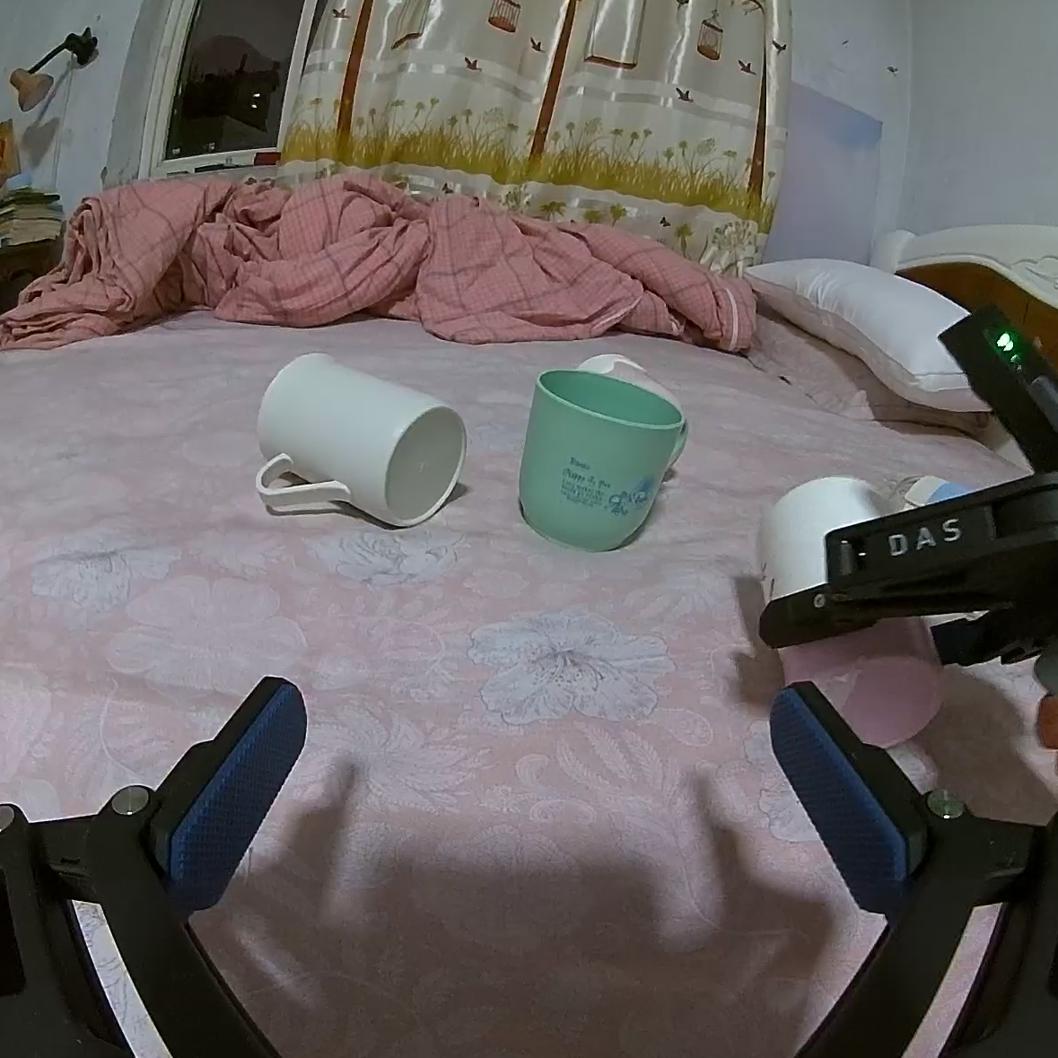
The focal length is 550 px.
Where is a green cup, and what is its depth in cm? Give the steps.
Position in the image: (604, 440)
Opposite edges: (525, 445), (662, 479)
Apparent size = sqrt((662 - 525)**2 + (479 - 445)**2) = 141 px
Physical size ~ 8.0 cm
Depth = focal length * physical size / apparent size = 550 * 8.0 / 141 = 31.2 cm
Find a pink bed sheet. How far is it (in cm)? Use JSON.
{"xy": [534, 857], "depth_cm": 13.4}
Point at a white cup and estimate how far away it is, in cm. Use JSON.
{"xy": [374, 444], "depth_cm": 27.5}
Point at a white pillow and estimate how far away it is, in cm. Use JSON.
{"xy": [873, 314], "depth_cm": 76.3}
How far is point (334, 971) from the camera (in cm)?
9.2
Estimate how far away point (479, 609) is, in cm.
24.4
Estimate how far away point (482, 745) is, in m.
0.173
